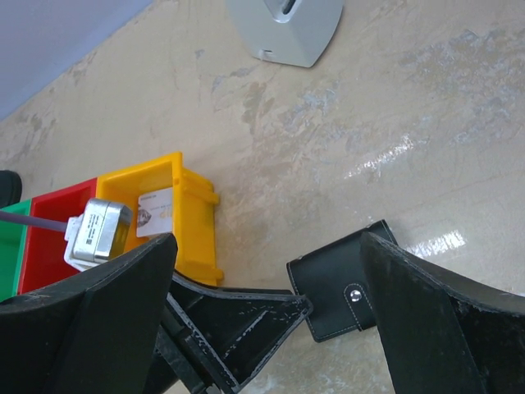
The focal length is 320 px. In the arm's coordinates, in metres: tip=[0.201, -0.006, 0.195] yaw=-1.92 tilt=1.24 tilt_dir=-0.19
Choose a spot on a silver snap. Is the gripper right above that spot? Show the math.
Silver snap: pixel (356, 295)
Spot straight below the gripper: (345, 275)
Gap right in the picture ≈ 0.009 m
Gap up in the picture ≈ -0.018 m
Picture right, in the arm's axes = (cos(yaw), sin(yaw)) = (cos(-1.92), sin(-1.92)) = (-0.342, -0.940)
Picture up, in the arm's axes = (-sin(yaw), cos(yaw)) = (0.940, -0.342)
Move = gap right × picture right + gap up × picture up = 0.009 × (-0.342, -0.940) + (-0.018) × (0.940, -0.342) = (-0.020, -0.002) m
Goal = tip + move = (0.201, -0.006) + (-0.020, -0.002) = (0.181, -0.008) m
Distance to move = √((-0.020)² + (-0.002)²) = 0.02010 m
Lined up (within 0.02 m)? 0.02010 ≥ 0.02, so no
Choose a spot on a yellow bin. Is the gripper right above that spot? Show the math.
Yellow bin: pixel (195, 199)
Spot straight below the gripper: (345, 275)
Gap right in the picture ≈ -0.145 m
Gap up in the picture ≈ 0.082 m
Picture right, in the arm's axes = (cos(yaw), sin(yaw)) = (cos(-1.92), sin(-1.92)) = (-0.342, -0.940)
Picture up, in the arm's axes = (-sin(yaw), cos(yaw)) = (0.940, -0.342)
Move = gap right × picture right + gap up × picture up = -0.145 × (-0.342, -0.940) + 0.082 × (0.940, -0.342) = (0.127, 0.108) m
Goal = tip + move = (0.201, -0.006) + (0.127, 0.108) = (0.328, 0.102) m
Distance to move = √(0.127² + 0.108²) = 0.167 m
Lined up (within 0.02 m)? 0.167 ≥ 0.02, so no
